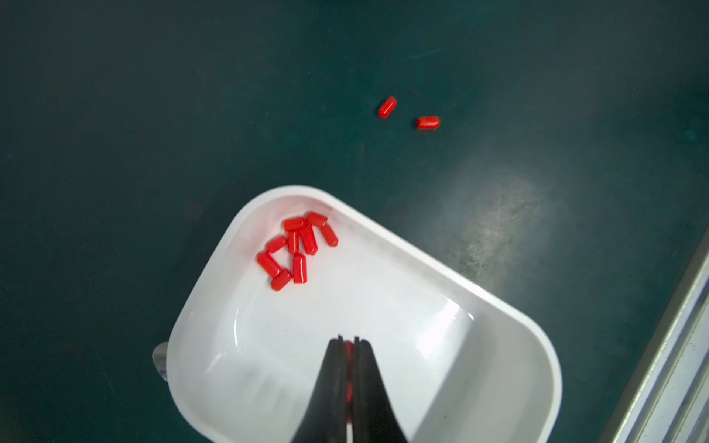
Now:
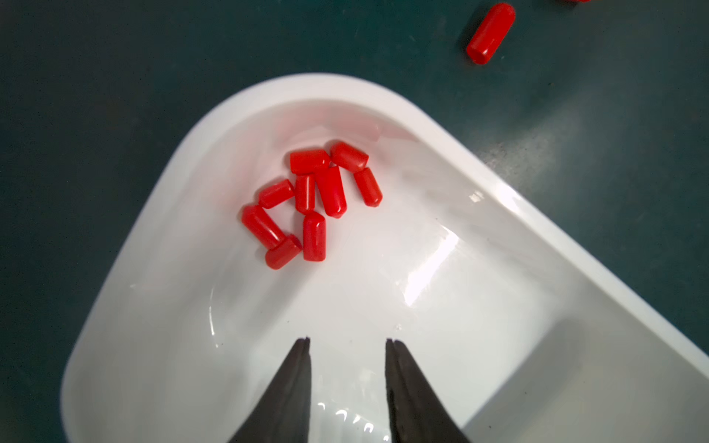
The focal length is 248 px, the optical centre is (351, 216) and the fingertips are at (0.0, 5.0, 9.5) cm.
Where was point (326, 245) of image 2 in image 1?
[307, 273]
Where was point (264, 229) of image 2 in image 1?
[270, 265]
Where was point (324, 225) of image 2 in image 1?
[305, 260]
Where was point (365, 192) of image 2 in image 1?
[328, 238]
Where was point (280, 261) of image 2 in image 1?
[280, 285]
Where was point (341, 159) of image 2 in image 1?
[312, 221]
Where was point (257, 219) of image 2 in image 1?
[266, 259]
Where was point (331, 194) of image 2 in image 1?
[308, 241]
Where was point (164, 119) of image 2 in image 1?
[217, 209]
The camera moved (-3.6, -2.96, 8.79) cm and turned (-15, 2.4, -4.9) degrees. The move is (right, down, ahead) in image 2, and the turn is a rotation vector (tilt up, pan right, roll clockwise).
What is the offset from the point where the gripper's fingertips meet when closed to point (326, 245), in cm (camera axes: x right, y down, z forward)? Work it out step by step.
Same point in image 1: (307, 273)
Lens distortion: small, but non-square pixels can throw off triangulation
Estimated depth: about 13.3 cm
Right of the camera: about -1.4 cm
Down from the camera: about 1.4 cm
From the fingertips = (right, down, depth) - fingertips = (-1.4, 1.4, 13.3) - (0.0, 5.0, 9.5) = (-1.4, -3.6, 3.8) cm
Would closing now pinch that exact spot? no
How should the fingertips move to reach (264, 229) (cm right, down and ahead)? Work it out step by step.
Same point in image 1: (270, 265)
Lens distortion: small, but non-square pixels can throw off triangulation
Estimated depth: about 12.6 cm
Right of the camera = (x - centre x) * depth / focal length = (264 - 351) * 12.6 / 248 = -4.4 cm
Down from the camera = (y - centre y) * depth / focal length = (229 - 216) * 12.6 / 248 = 0.7 cm
From the fingertips = (right, down, depth) - fingertips = (-4.4, 0.7, 12.6) - (0.0, 5.0, 9.5) = (-4.4, -4.3, 3.1) cm
Would closing now pinch that exact spot? no
